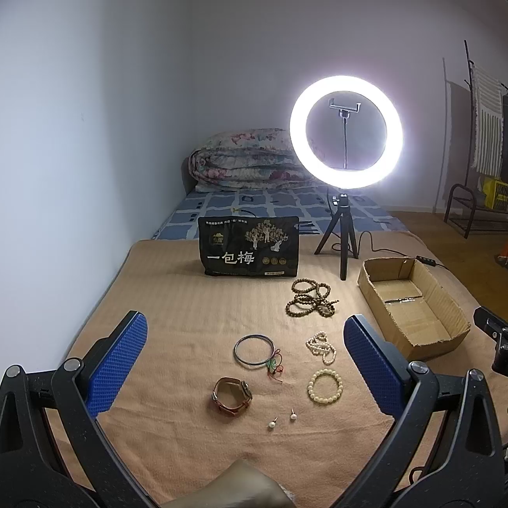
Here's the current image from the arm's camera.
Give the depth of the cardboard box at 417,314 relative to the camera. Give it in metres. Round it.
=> 0.41 m, roughly.
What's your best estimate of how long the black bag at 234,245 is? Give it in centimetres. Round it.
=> 24 cm or so.
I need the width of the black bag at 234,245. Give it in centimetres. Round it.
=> 14 cm, roughly.
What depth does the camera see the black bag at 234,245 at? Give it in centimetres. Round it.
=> Close to 57 cm.
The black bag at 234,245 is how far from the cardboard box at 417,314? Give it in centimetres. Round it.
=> Best guess: 45 cm.
